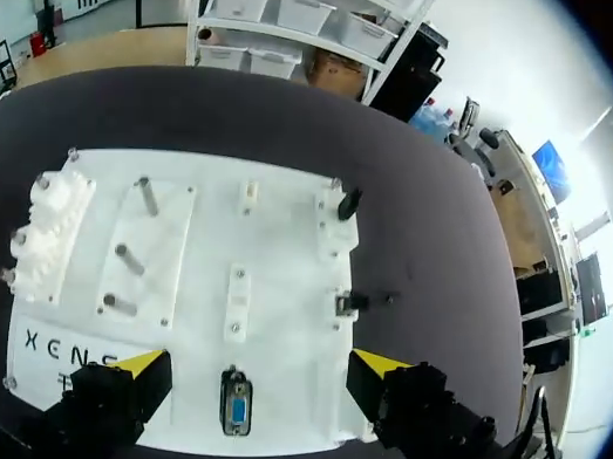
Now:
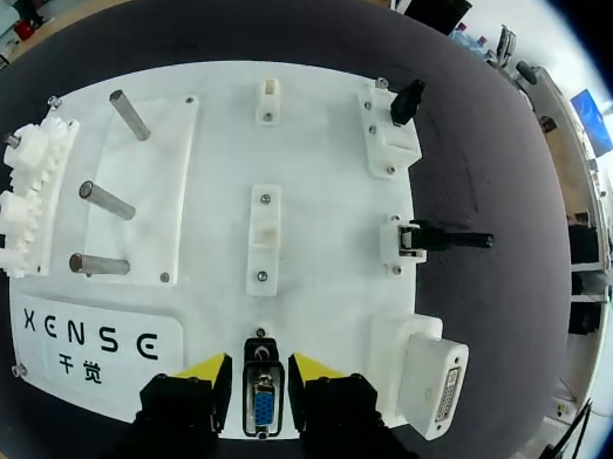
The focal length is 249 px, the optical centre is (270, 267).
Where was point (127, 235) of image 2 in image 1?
[137, 287]
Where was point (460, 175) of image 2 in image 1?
[396, 252]
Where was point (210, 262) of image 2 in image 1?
[198, 315]
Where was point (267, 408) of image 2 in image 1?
[240, 413]
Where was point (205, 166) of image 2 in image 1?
[199, 244]
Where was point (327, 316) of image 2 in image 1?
[282, 360]
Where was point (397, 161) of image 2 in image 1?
[340, 248]
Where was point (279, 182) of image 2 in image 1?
[251, 261]
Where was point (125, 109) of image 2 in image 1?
[148, 194]
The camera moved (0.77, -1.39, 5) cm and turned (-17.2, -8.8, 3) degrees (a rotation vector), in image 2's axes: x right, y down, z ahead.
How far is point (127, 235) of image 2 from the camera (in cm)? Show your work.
Same point in image 1: (137, 287)
Lens distortion: too large to triangulate
Depth ≈ 11.9 cm
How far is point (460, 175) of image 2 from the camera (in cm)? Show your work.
Same point in image 1: (396, 252)
Lens distortion: too large to triangulate
Depth ≈ 15.1 cm
